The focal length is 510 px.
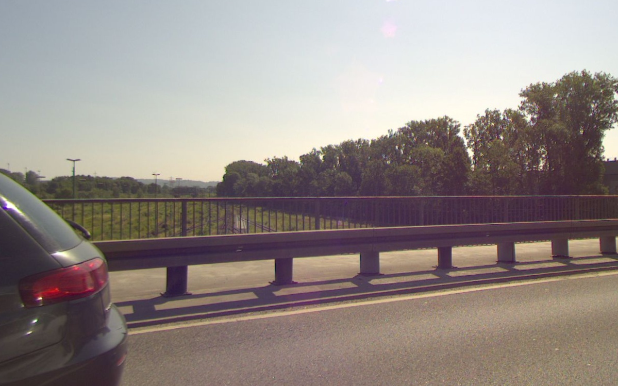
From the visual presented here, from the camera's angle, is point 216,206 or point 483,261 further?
point 483,261

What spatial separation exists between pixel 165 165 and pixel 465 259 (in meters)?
6.24

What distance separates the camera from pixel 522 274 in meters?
7.21

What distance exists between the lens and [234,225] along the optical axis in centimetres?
283

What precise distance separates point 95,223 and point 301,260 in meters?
5.76

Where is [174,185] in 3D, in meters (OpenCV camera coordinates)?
(-0.69, -0.04, 2.72)

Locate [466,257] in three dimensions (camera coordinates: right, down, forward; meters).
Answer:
(2.58, 1.01, 8.14)

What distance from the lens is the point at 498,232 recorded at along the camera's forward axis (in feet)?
25.6

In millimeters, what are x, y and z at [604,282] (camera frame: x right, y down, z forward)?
(4091, 1198, 6756)

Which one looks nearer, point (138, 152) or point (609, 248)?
point (138, 152)

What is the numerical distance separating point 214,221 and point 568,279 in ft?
20.0

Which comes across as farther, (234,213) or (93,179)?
(234,213)

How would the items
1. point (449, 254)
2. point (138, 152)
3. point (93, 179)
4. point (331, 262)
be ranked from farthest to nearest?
point (449, 254), point (331, 262), point (138, 152), point (93, 179)

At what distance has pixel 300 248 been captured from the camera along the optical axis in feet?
21.0

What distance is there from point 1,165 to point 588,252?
9144 mm

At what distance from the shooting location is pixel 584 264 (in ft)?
25.9

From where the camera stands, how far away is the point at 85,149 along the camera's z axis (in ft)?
8.83

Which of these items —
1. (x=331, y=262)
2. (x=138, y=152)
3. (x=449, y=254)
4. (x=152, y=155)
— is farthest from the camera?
(x=449, y=254)

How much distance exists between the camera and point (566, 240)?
34.5 feet

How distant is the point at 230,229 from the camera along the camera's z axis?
2.80 m

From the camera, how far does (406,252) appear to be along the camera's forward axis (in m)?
8.86

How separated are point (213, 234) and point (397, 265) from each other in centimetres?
520

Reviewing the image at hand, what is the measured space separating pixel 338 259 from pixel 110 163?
224 inches
